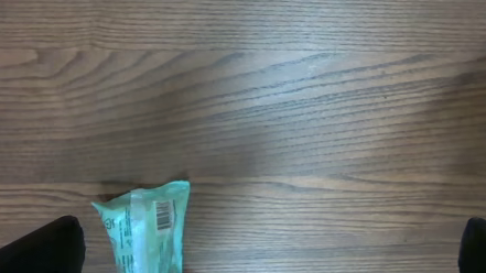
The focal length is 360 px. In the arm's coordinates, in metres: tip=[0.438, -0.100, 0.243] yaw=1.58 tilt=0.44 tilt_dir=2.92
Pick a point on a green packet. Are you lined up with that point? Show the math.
Green packet: at (141, 215)
Going straight down, the gripper lands at: (238, 139)
Error right in the picture ≈ -0.084 m
Error up in the picture ≈ -0.063 m
Picture right, in the arm's axes = (cos(yaw), sin(yaw)) = (cos(1.58), sin(1.58)) = (-0.009, 1.000)
Picture up, in the arm's axes = (-sin(yaw), cos(yaw)) = (-1.000, -0.009)
Move = error right × picture right + error up × picture up = -0.084 × (-0.009, 1.000) + (-0.063) × (-1.000, -0.009) = (0.064, -0.083) m
Goal = tip + move = (0.438, -0.100) + (0.064, -0.083) = (0.502, -0.183) m
Distance to move = √(0.064² + (-0.083)²) = 0.105 m
Lined up (within 0.02 m)? 0.105 ≥ 0.02, so no
